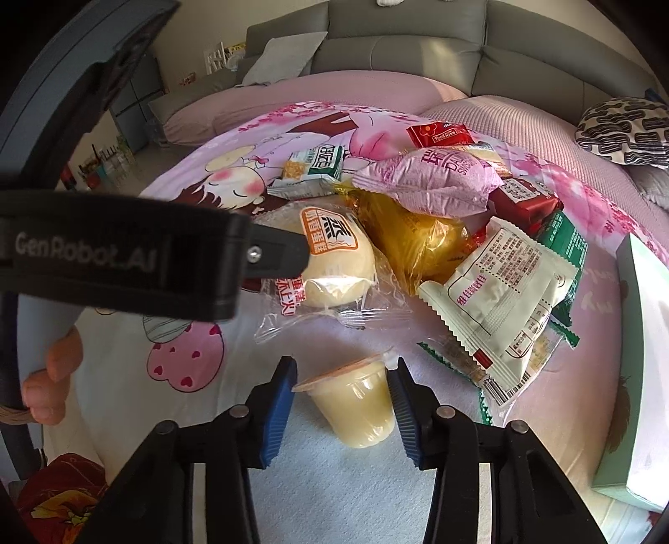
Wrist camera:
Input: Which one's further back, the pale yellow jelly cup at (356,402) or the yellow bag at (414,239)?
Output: yellow bag
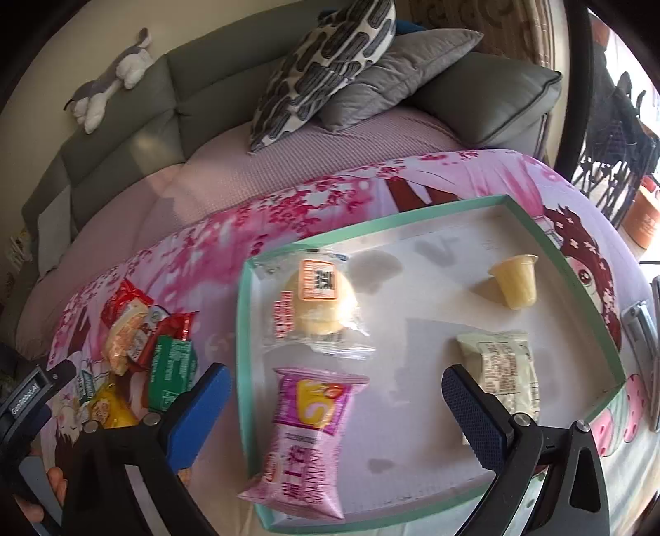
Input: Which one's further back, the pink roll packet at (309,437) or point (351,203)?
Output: point (351,203)
